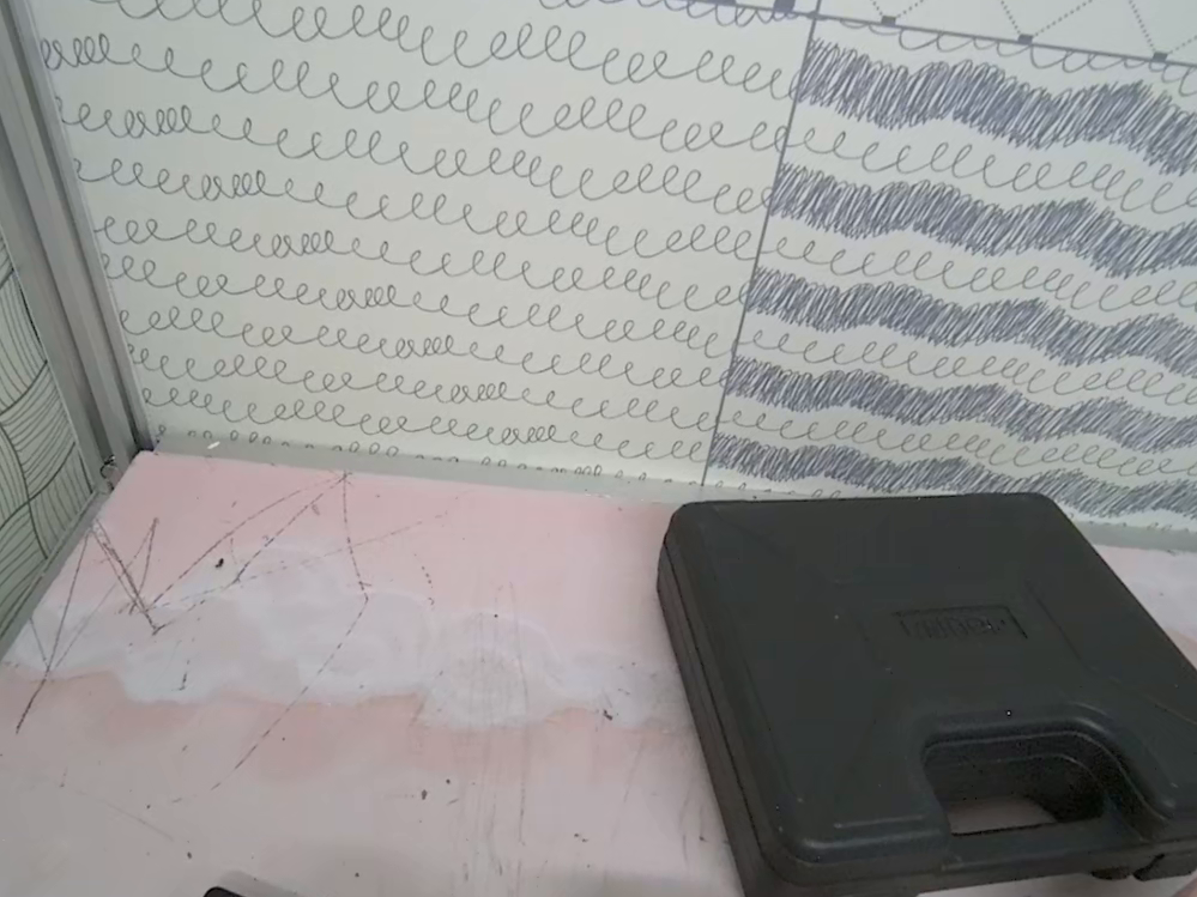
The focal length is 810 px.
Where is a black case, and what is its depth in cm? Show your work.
Pixel: (928, 662)
Edges: (945, 497), (998, 880)
Size in the image = sqrt((998 - 945)^2 + (880 - 497)^2) = 387 px
Real size ≈ 18.9 cm
Depth = focal length * real size / size in the image = 810 * 18.9 / 387 = 39.6 cm
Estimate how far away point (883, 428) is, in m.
0.533
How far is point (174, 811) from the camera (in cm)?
34.5
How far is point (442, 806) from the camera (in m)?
0.360
